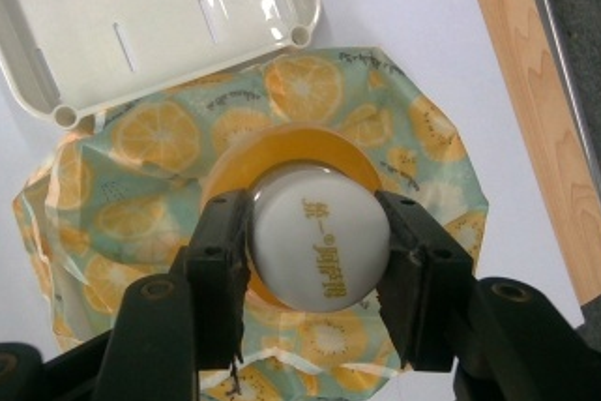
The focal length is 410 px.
Prompt: What's the white cap's width? No need to be exact. Reply in plain English.
Response: I'd say 3 centimetres.

Prompt: Can you estimate how far the white cap seen at [321, 231] is from the fruit-print bag seen at [107, 205]? No need to be exact. Reply in plain English.
Response: I get 21 centimetres.

Prompt: Tell me the distance from the camera to the white cap. No need to be exact. Reply in plain English.
Response: 9 centimetres, roughly.

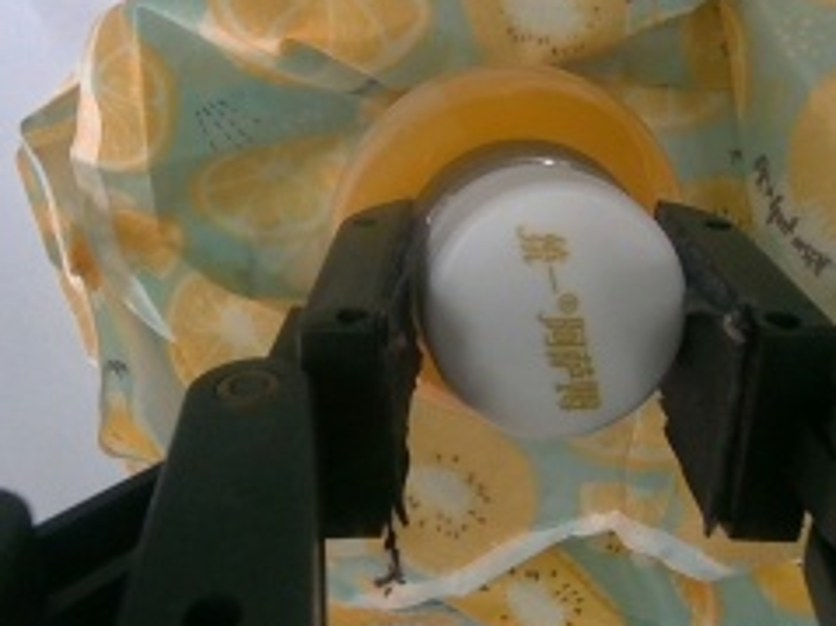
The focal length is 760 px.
Prompt: Tell me the distance from the camera to the white cap. No need to be exact. Reply in plain English.
Response: 9 centimetres, roughly.

